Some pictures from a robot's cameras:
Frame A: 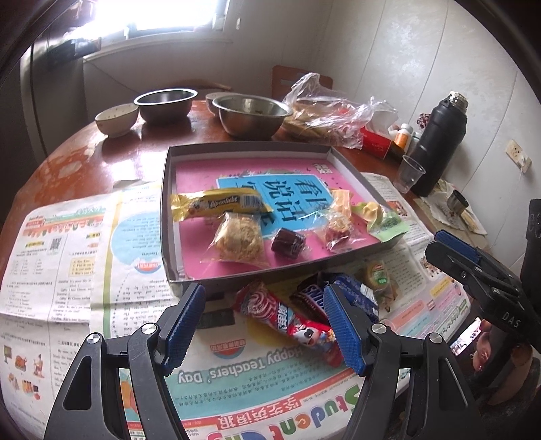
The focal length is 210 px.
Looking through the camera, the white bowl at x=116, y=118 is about 31.1 cm away.
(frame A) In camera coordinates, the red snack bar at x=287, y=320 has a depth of 16.2 cm.
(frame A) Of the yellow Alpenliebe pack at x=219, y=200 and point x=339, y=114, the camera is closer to the yellow Alpenliebe pack at x=219, y=200.
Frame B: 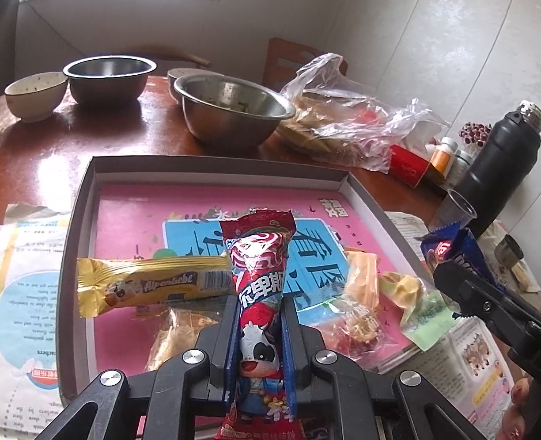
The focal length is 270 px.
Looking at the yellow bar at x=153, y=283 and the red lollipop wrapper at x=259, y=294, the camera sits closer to the red lollipop wrapper.
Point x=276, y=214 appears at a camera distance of 13.9 cm.
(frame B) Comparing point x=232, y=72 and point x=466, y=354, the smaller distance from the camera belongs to point x=466, y=354.
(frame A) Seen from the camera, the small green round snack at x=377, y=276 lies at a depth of 20.9 cm.
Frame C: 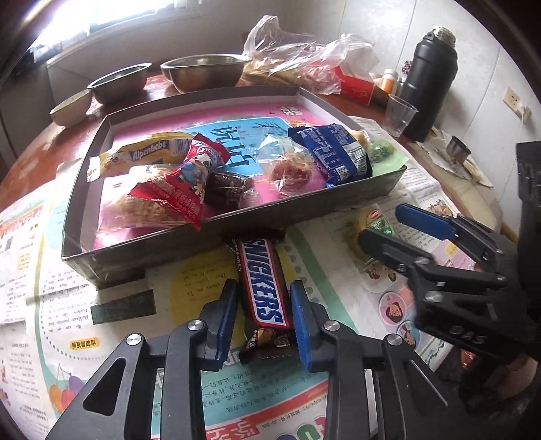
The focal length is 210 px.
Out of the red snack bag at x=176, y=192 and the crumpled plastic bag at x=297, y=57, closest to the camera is the red snack bag.
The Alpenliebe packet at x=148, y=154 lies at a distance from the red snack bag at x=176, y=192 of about 9.1 cm.
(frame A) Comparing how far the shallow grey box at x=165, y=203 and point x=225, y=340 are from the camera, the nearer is point x=225, y=340.
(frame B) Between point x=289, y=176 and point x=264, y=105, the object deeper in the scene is point x=264, y=105.
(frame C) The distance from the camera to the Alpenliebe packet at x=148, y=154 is 14.9 cm.
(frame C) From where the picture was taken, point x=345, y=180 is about 15.8 cm away.
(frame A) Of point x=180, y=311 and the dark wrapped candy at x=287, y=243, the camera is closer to point x=180, y=311.
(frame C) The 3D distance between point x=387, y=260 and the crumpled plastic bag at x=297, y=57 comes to 38.7 cm.
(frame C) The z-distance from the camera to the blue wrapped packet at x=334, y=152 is 15.9 cm.
